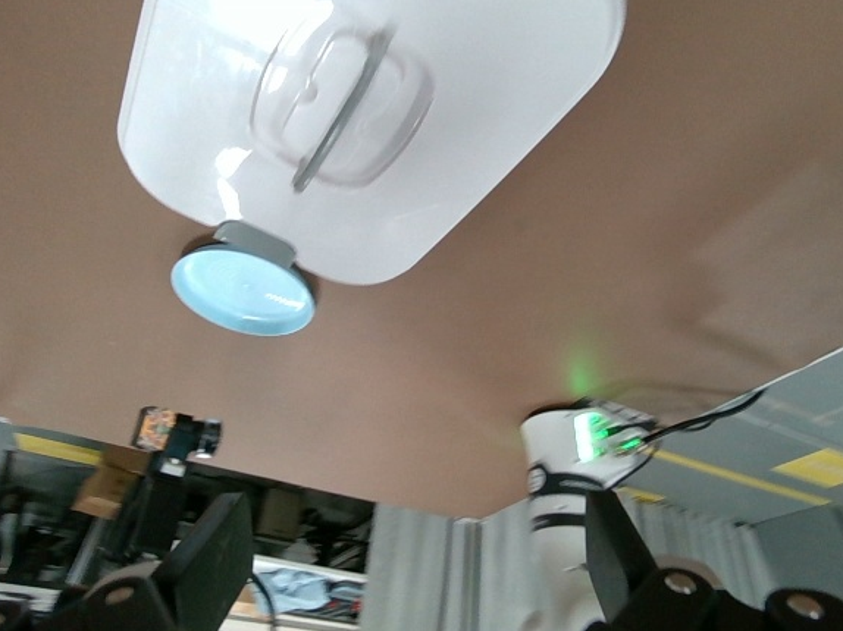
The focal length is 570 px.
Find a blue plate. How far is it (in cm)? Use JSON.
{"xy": [243, 289], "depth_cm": 78.5}
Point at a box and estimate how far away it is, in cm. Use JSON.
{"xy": [379, 103], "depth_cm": 36.2}
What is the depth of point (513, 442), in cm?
113.8
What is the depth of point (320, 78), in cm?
35.1
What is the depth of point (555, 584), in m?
0.764
